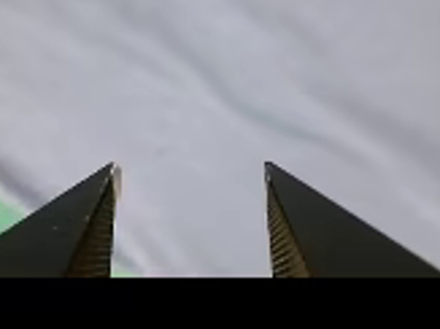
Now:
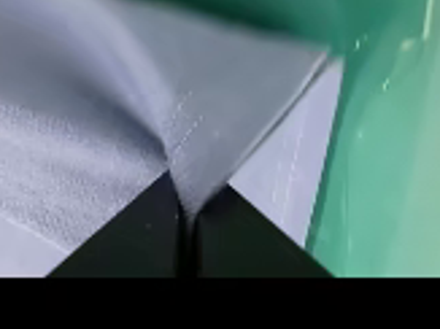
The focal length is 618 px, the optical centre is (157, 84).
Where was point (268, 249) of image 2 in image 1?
on the gripper
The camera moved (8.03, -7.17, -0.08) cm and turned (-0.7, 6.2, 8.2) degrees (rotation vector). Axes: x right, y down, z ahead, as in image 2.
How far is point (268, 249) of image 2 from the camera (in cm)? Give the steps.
Same point in image 1: it moves with the camera, so can't triangulate
Estimated depth: about 11.6 cm
